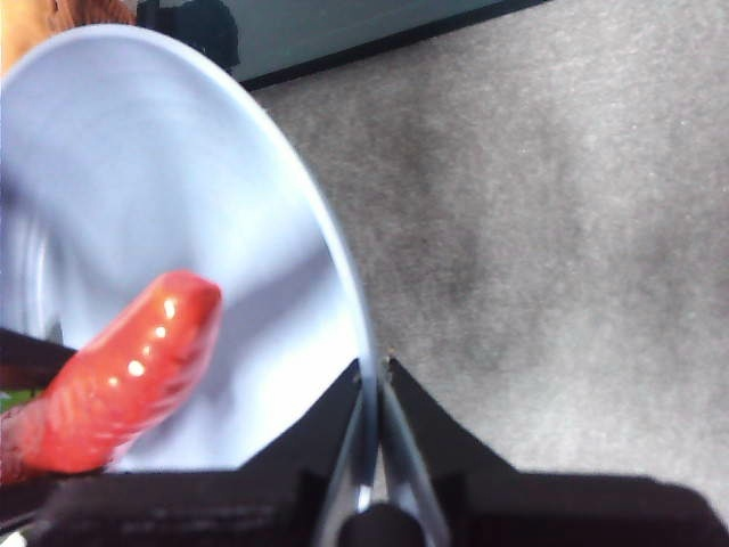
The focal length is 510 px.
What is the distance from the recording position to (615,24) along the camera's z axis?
0.17 meters

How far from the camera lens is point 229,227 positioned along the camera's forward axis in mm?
169

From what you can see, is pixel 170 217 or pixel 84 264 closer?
pixel 170 217

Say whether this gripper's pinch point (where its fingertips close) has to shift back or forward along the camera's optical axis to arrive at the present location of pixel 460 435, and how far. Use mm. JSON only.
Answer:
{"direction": "back", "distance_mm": 32}

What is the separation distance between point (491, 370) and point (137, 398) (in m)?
0.12

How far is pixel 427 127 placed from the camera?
0.21 m

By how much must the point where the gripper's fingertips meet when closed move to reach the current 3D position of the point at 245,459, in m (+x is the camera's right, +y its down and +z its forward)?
(-0.043, 0.031, 0.044)

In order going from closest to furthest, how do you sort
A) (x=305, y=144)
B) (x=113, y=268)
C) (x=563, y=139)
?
(x=563, y=139)
(x=113, y=268)
(x=305, y=144)

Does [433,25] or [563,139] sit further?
[433,25]

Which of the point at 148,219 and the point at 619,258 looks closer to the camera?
the point at 619,258

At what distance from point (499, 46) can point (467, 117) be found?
27mm

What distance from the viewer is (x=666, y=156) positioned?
0.15m

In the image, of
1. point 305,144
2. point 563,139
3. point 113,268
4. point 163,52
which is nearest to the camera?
point 163,52

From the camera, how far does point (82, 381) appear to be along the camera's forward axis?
0.481 feet

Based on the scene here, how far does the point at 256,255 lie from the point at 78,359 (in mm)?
60

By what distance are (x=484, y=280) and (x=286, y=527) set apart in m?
0.15

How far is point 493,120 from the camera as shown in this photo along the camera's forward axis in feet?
0.62

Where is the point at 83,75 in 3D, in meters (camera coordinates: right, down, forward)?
(-0.091, -0.062, 0.163)

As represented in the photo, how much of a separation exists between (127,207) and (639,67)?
0.589 feet

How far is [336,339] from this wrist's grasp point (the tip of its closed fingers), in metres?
0.03

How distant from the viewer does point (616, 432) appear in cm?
16.0

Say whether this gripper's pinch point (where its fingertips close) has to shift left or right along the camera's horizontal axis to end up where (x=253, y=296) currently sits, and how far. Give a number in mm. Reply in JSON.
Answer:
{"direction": "left", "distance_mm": 40}

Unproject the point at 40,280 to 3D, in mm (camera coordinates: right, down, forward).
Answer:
(-133, 4, 206)

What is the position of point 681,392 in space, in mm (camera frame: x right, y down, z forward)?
(90, 35, 150)

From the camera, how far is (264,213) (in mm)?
158

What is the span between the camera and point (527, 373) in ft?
0.58

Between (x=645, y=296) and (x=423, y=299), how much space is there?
0.258 feet
